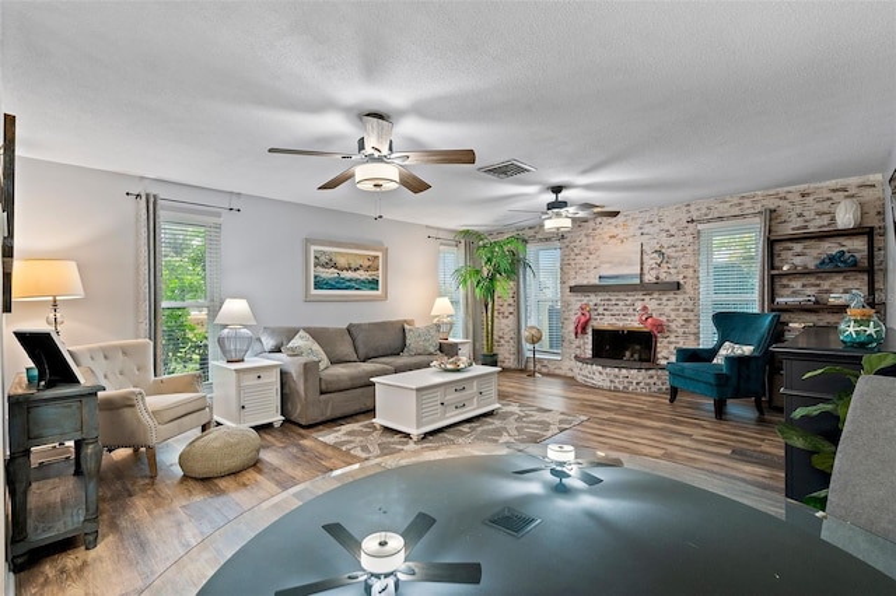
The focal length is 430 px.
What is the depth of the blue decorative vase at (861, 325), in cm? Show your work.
Edge pixels: (837, 328), (886, 329)
True size ≈ 23.5 cm
Size in the image = √((886 − 837)² + (329 − 328)²) = 49 px
Distance from the camera = focal length × true size / size in the image = 430 × 23.5 / 49 = 206.2 cm
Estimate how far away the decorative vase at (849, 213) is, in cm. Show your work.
Edge pixels: (848, 198), (848, 229)
True size ≈ 30.6 cm
Size in the image = 229 − 198 = 31 px
Distance from the camera = focal length × true size / size in the image = 430 × 30.6 / 31 = 424.5 cm
